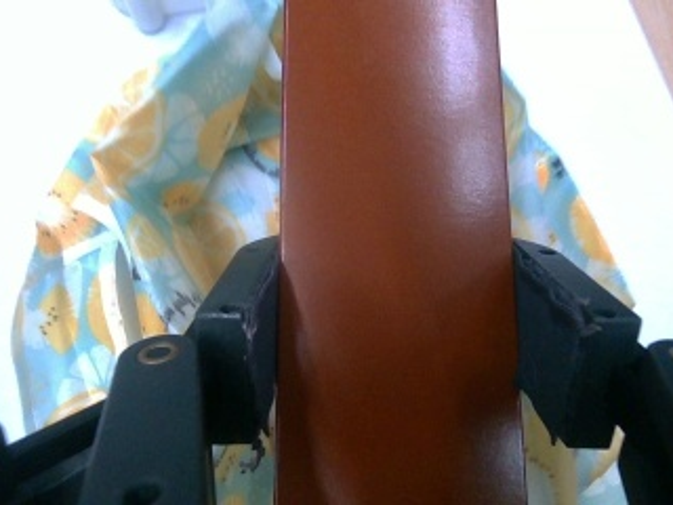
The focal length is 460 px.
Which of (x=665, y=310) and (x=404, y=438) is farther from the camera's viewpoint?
(x=665, y=310)

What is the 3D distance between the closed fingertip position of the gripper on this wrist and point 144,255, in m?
0.086

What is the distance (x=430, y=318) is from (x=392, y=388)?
0.015 metres

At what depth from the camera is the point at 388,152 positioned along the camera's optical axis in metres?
0.093

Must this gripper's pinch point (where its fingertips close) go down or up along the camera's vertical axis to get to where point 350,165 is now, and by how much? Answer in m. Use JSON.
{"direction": "up", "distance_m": 0.024}

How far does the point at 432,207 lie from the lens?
0.092 m

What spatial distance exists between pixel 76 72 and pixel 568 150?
0.286 meters

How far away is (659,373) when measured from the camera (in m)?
0.061

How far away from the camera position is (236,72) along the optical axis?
180 millimetres

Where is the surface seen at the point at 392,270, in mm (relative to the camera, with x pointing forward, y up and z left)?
(89, -3, -11)

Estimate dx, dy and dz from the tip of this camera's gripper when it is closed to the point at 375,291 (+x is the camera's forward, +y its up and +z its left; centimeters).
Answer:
(-2.4, -0.1, 0.4)

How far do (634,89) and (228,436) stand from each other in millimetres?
335

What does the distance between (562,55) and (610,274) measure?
0.528 ft

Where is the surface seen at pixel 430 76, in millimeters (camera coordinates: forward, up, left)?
(96, 37, -20)

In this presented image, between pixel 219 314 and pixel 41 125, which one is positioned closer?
pixel 219 314

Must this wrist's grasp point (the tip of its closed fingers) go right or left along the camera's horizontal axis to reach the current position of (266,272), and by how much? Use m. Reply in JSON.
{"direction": "left", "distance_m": 0.025}

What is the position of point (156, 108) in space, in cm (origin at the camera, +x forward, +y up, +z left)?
(16.6, 5.2, 6.5)

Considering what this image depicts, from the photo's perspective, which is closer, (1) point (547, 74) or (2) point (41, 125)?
(2) point (41, 125)

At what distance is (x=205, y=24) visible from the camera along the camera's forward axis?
0.164m

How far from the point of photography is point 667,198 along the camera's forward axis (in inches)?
10.98

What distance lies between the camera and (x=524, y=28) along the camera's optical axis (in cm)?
29.4

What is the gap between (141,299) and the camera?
0.205 metres

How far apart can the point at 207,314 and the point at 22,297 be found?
0.195 m

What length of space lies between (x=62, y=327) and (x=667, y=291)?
328 mm

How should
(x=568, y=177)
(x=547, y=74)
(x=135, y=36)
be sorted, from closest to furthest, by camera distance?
(x=568, y=177) → (x=135, y=36) → (x=547, y=74)

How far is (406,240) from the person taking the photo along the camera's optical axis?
0.090m

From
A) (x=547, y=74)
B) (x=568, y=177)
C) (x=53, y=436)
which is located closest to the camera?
(x=53, y=436)
